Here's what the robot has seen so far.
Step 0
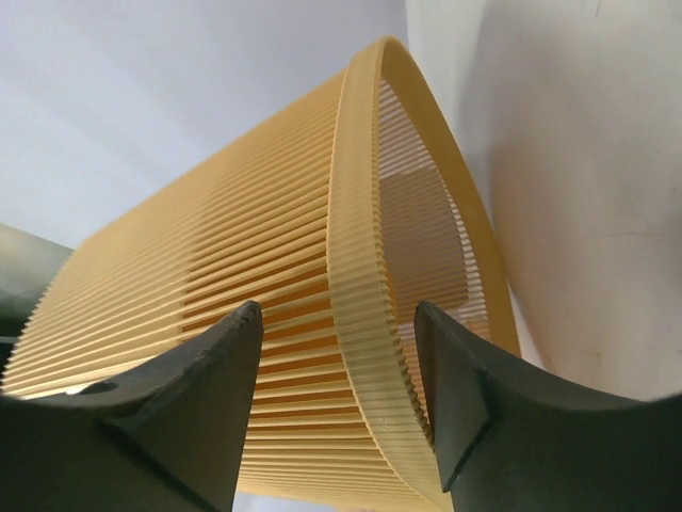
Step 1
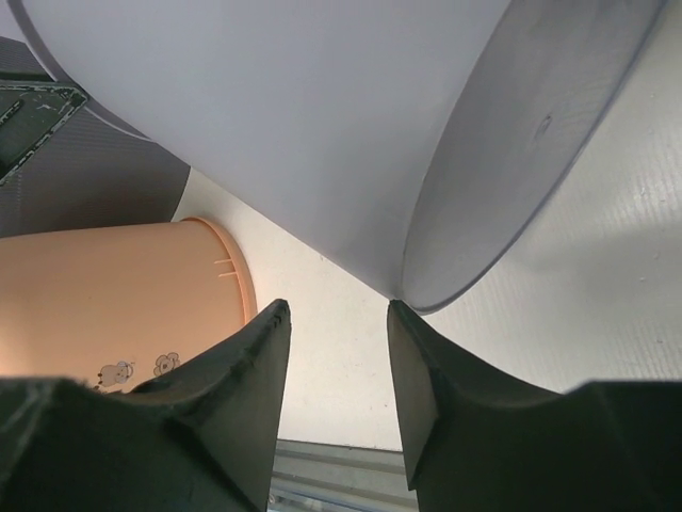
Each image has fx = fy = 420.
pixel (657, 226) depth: 22.0 centimetres
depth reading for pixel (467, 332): 30.6 centimetres
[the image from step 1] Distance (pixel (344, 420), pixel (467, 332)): 17.3 centimetres
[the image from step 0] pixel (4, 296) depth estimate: 147.7 centimetres
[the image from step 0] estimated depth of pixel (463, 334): 10.8 centimetres
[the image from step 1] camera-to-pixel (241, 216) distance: 49.2 centimetres
